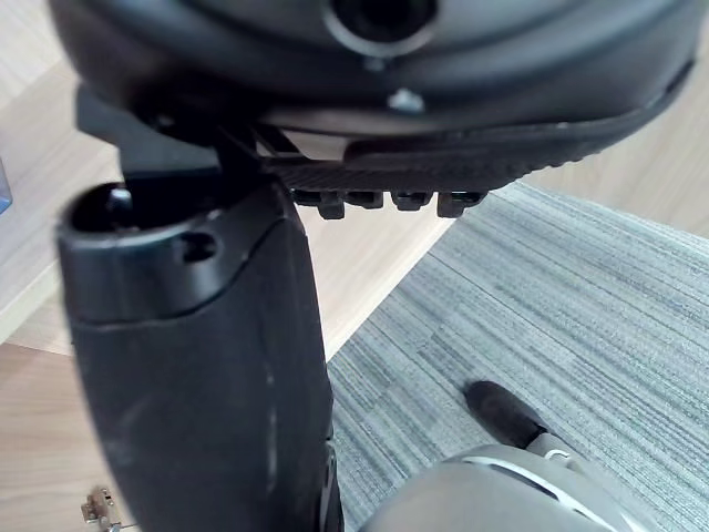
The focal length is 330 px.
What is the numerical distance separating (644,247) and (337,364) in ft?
1.846

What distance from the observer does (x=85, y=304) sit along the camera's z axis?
0.149ft

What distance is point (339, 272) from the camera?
639mm

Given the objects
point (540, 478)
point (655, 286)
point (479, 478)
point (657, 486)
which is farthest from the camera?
point (655, 286)

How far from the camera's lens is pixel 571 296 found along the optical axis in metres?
0.555

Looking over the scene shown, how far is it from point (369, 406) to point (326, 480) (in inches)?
21.28

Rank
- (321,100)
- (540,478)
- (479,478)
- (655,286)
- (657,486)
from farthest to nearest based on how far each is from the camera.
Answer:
1. (655,286)
2. (657,486)
3. (540,478)
4. (479,478)
5. (321,100)

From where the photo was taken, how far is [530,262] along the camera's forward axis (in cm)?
59.7

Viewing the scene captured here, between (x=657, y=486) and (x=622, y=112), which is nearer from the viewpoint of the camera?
(x=622, y=112)

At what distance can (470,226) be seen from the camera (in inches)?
26.02

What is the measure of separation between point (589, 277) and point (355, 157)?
2.056 ft

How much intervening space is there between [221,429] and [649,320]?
0.651m

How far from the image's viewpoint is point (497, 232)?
639 millimetres

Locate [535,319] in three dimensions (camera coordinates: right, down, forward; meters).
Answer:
(0.293, 0.080, 0.558)

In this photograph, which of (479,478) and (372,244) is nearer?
(479,478)

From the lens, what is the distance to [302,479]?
68 millimetres

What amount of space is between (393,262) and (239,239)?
569 mm

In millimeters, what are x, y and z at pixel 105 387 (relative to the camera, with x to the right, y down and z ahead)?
(-38, 17, 50)

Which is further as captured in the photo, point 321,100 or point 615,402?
point 615,402

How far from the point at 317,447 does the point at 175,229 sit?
5.4 centimetres

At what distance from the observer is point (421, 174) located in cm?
7.2

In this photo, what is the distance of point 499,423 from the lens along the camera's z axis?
1.693 ft

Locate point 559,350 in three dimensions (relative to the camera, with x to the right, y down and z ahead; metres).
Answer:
(0.317, 0.125, 0.529)
